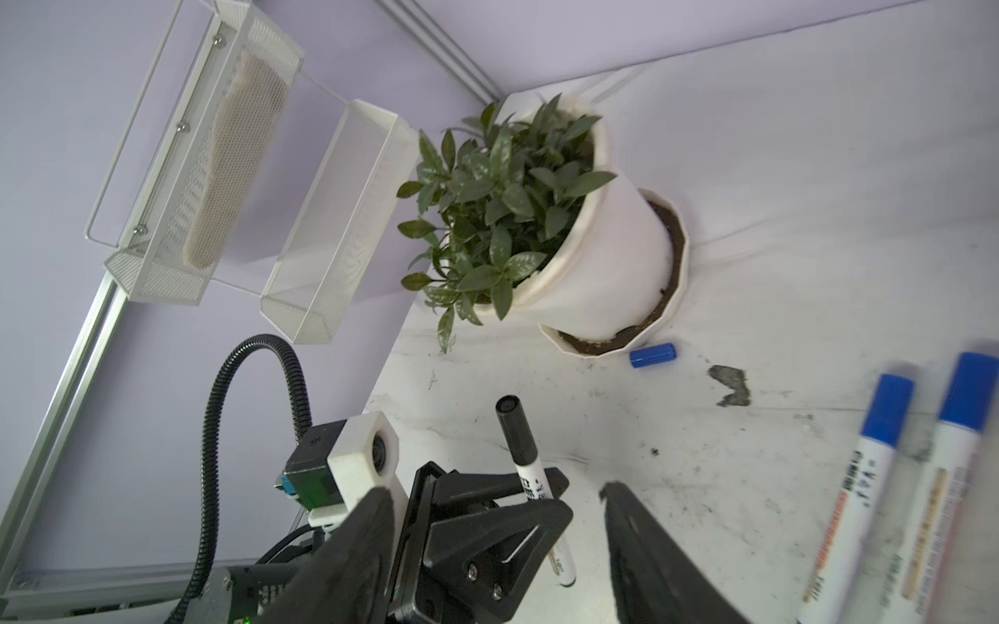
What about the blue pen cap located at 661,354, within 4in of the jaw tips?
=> nope
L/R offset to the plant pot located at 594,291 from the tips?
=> right by 3.0in
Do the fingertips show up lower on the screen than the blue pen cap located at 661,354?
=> yep
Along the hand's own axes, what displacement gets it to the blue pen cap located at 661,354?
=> right by 5.4in, then down by 2.9in, then forward by 6.7in
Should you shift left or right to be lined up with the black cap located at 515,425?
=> right
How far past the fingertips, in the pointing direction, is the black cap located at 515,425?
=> ~2.6in
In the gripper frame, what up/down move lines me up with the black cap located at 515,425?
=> down by 1.6in
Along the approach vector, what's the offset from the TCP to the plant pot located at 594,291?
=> ~6.5in
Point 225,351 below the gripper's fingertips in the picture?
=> nope
